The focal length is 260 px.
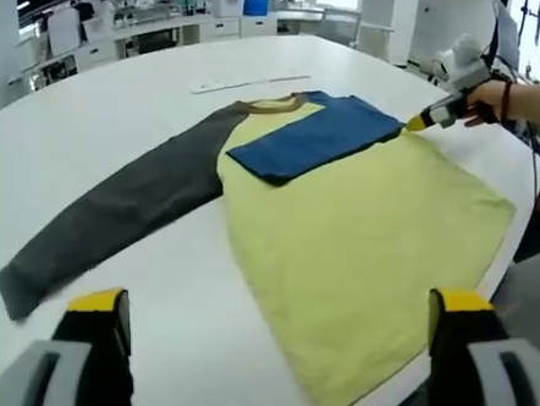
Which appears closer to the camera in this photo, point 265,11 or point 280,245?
point 280,245

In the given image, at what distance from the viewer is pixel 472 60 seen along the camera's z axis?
0.25m

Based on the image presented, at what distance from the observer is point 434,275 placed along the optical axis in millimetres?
207

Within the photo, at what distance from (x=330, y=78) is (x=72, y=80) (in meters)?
0.93

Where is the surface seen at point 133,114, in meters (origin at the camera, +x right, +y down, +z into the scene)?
(-0.266, -0.167, 0.429)

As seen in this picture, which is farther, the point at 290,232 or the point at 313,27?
the point at 313,27

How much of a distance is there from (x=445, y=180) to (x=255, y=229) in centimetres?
27.8

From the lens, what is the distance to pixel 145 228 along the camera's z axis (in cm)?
24.2

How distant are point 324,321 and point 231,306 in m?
0.07

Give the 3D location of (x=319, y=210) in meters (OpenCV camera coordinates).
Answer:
(0.052, 0.008, 0.267)

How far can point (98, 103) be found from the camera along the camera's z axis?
0.49 metres

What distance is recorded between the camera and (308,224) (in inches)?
10.00

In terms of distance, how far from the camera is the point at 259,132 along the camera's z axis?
14.48 inches

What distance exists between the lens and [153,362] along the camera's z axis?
15.3 centimetres

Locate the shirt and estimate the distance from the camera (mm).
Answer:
(363, 228), 251 mm

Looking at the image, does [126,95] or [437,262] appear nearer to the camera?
[437,262]

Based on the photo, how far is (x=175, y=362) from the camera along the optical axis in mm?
156

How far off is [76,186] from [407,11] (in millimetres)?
4979
